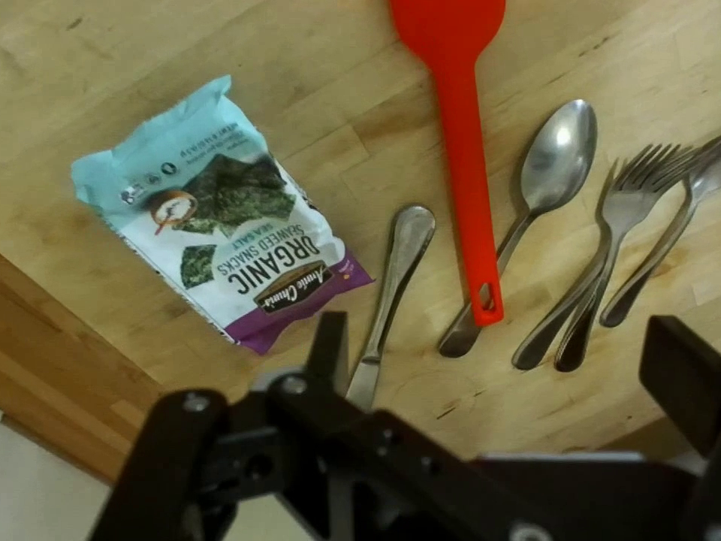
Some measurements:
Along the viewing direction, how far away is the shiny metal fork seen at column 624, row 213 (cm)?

About 34.0 cm.

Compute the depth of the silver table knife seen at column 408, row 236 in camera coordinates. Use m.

The silver table knife seen at column 408, row 236 sits about 0.329 m away.

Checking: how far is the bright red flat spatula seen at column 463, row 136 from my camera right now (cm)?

Approximately 29.4 cm.

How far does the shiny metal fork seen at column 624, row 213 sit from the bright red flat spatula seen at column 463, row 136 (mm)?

Roughly 125 mm.

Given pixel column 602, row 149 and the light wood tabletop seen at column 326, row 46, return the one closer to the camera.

the light wood tabletop seen at column 326, row 46

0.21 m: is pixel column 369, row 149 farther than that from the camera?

Yes.

